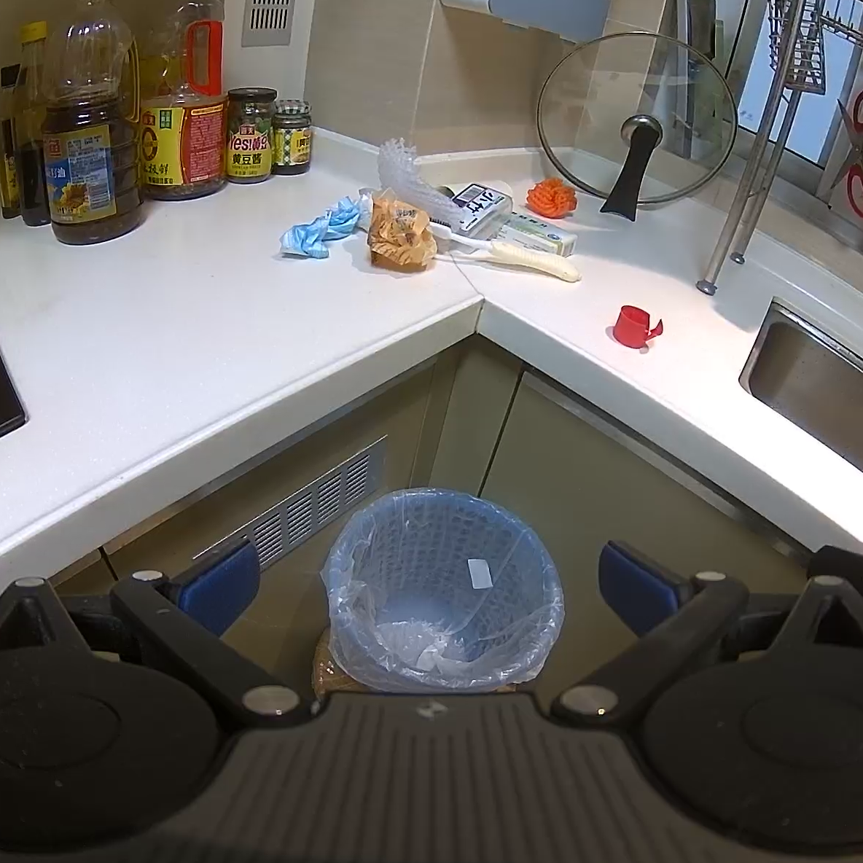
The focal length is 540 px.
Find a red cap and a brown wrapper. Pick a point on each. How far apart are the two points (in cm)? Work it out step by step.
Red cap: at (633, 331), depth ≈ 46.7 cm
Brown wrapper: at (401, 242), depth ≈ 48.2 cm
Offset in the image plane ≈ 22.6 cm
Depth offset = 48.2 - 46.7 = 1.5 cm
Distance = √(offset in the image plane² + depth offset²) = √(22.6² + 1.5²) = 22.6 cm
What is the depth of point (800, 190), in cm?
75.6
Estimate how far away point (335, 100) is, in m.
0.662
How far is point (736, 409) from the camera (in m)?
0.434
